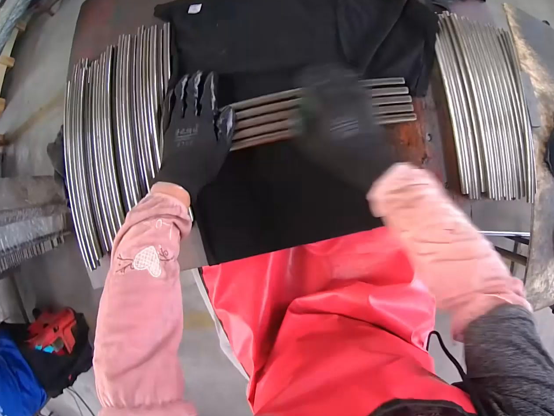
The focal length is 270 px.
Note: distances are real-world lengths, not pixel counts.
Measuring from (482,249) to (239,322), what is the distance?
39.0cm

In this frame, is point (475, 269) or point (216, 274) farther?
point (216, 274)

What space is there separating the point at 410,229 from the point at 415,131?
17.6 cm

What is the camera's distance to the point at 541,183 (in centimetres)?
33.9

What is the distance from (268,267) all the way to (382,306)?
213 mm

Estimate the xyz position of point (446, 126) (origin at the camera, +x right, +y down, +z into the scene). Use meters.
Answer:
(0.263, -0.139, 0.357)

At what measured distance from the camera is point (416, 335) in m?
0.412

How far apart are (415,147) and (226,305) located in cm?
41.5

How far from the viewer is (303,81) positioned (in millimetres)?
335

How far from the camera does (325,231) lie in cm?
36.1

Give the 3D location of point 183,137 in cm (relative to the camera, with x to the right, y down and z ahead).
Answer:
(-13.1, -9.5, 34.4)

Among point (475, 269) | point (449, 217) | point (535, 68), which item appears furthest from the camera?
point (535, 68)

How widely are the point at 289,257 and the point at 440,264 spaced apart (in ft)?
0.999

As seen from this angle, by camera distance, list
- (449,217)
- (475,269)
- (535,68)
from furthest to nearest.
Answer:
(535,68) > (449,217) > (475,269)

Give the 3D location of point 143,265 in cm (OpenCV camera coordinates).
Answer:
(-13.9, 5.4, 24.8)

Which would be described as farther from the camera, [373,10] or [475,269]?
[373,10]

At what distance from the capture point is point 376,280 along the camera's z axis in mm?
472

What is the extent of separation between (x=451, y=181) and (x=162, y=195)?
41.5 cm

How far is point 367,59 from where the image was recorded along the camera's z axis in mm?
352

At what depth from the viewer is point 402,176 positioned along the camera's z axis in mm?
288

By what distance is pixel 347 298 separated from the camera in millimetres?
418

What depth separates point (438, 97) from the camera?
35.5 centimetres

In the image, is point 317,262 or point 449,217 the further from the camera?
point 317,262
